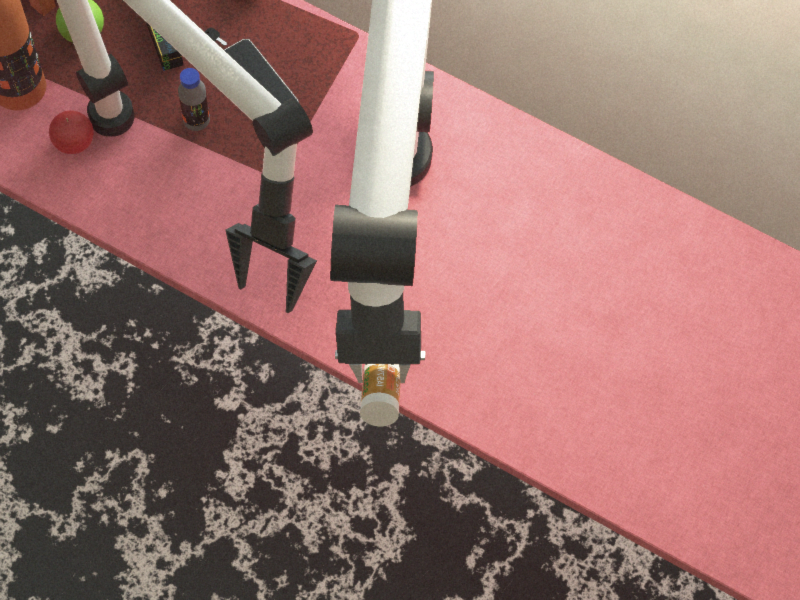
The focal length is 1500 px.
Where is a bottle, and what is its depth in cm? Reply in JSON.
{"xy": [380, 394], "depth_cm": 195.0}
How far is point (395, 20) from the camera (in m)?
1.812
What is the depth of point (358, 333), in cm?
190.2
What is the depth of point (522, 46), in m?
2.860
